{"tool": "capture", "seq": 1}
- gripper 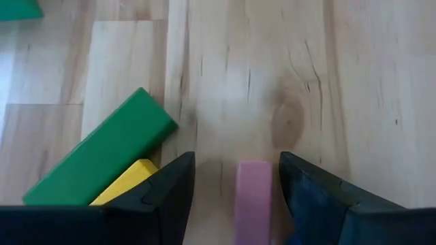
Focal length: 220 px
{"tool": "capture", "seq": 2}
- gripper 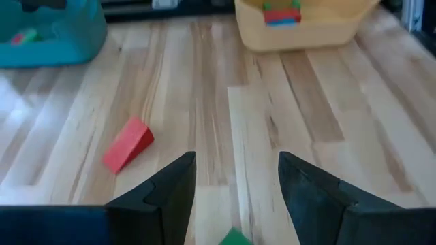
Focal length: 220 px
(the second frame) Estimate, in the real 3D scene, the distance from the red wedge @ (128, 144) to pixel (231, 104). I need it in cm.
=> 13.9 cm
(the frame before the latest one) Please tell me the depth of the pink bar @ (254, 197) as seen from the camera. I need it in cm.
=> 10.7 cm
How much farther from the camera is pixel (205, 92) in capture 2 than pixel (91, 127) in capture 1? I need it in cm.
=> 19.7 cm
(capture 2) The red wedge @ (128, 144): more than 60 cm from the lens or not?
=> No
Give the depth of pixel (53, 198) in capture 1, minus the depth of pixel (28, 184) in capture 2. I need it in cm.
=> -14.8 cm
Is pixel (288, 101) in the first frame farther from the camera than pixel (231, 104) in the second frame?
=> No
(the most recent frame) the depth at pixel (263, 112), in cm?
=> 28.8 cm
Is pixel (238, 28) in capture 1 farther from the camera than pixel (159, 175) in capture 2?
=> Yes
